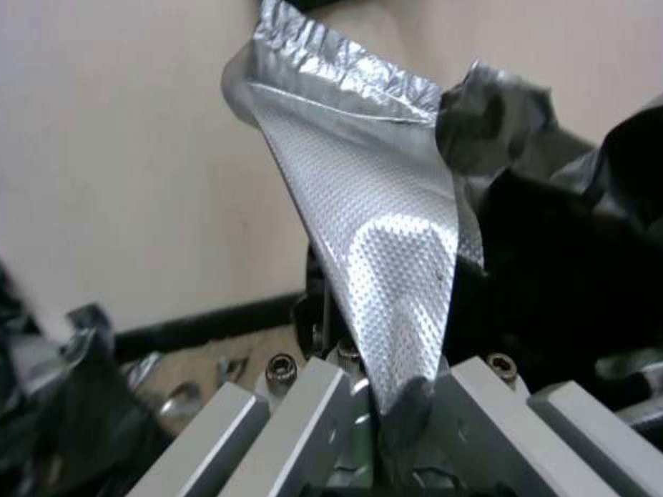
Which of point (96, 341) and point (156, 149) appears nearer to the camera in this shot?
point (156, 149)

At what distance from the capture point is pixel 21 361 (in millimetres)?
537

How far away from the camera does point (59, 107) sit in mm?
446

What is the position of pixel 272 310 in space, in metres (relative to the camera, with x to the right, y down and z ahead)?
(-0.105, 0.083, 0.621)

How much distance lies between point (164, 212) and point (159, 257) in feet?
0.215

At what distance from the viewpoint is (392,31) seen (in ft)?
1.455

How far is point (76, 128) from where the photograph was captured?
45.9cm

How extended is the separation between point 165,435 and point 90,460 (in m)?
0.088

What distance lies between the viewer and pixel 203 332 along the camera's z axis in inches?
24.42

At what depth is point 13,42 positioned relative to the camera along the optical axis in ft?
1.348

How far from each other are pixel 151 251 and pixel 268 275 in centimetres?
18.4

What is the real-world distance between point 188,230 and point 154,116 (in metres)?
0.136

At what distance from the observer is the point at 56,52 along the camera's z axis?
1.376ft

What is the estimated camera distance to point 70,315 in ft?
1.916

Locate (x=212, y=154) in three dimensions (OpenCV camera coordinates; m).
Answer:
(-0.167, -0.099, 0.493)

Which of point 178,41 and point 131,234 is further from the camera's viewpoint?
point 131,234

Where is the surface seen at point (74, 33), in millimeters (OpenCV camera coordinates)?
(-304, -191, 412)

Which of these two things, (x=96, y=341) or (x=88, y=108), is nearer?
(x=88, y=108)

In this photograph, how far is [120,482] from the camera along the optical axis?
41.7cm

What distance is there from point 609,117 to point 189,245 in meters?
0.651

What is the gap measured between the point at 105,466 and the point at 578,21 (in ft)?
2.392
